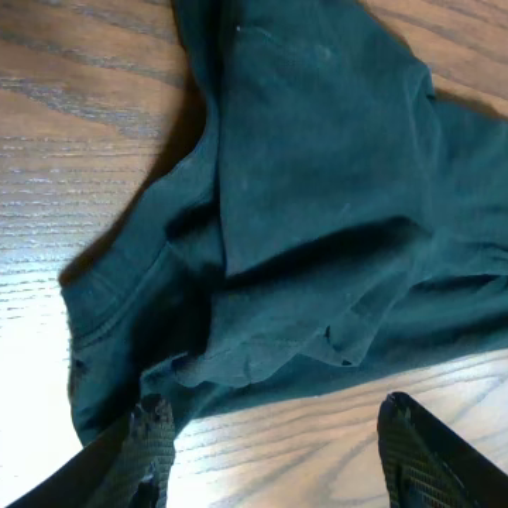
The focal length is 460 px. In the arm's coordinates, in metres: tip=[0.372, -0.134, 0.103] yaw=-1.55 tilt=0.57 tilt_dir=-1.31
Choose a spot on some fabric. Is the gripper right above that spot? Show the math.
Fabric: at (376, 234)
Going straight down, the gripper lands at: (131, 261)
Error right in the picture: about 0.114 m
Error up in the picture: about 0.000 m
Picture right, in the arm's axes = (cos(yaw), sin(yaw)) = (cos(-1.55), sin(-1.55)) = (0.021, -1.000)
Picture up, in the arm's axes = (-sin(yaw), cos(yaw)) = (1.000, 0.021)
Move = error right * picture right + error up * picture up = 0.114 * (0.021, -1.000) + 0.000 * (1.000, 0.021) = (0.002, -0.114) m
Goal = tip + move = (0.372, -0.134) + (0.002, -0.114) = (0.374, -0.248) m
Length of the move = sqrt(0.002^2 + (-0.114)^2) = 0.114 m
Lined up (within 0.02 m)? 0.114 >= 0.02, so no
